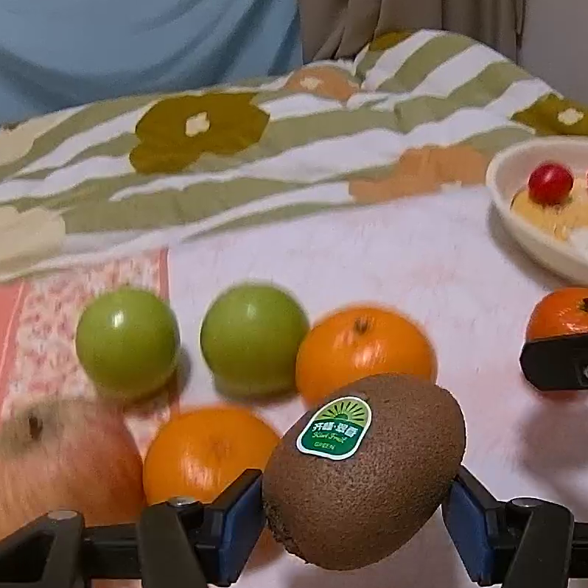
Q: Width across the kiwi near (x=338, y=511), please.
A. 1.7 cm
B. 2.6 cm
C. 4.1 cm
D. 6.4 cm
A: C
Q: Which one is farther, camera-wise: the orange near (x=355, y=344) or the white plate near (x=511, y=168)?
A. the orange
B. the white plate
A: B
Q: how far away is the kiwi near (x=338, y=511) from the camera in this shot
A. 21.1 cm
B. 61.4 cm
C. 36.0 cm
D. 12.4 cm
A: D
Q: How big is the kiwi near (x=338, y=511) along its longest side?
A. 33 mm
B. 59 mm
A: B
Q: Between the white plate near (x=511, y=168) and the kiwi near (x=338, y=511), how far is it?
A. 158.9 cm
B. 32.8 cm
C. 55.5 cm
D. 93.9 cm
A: B
